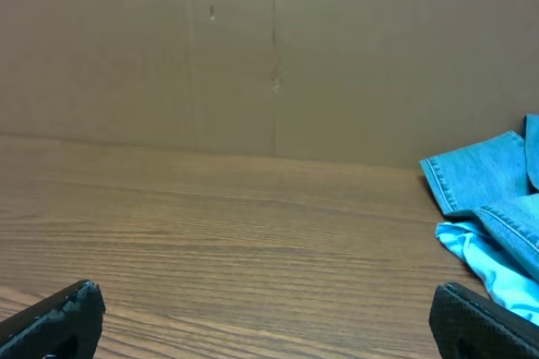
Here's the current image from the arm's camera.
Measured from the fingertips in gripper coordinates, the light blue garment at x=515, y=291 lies 23 centimetres to the right, 17 centimetres down and 18 centimetres forward.
